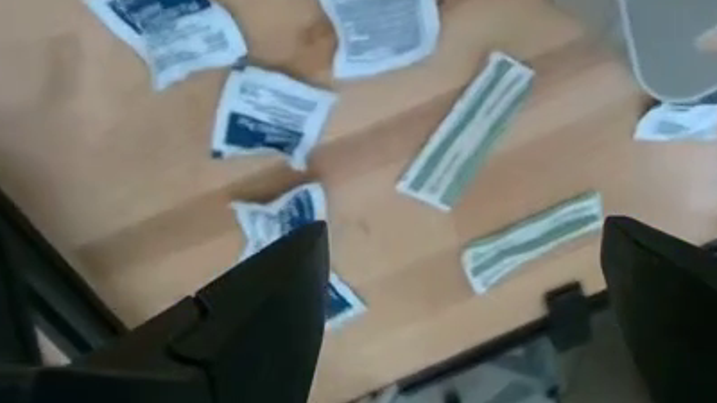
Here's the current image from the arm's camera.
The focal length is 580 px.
If this photo were flipped horizontally, which side would the white printed packet at (155, 8) be on, right or left?
right

If the small packet at (273, 111) and the white printed packet at (155, 8) were swept leftward together in the camera's view, which of the white printed packet at (155, 8) or the small packet at (273, 111) would be at the back, liable to be bumped from behind?
the small packet

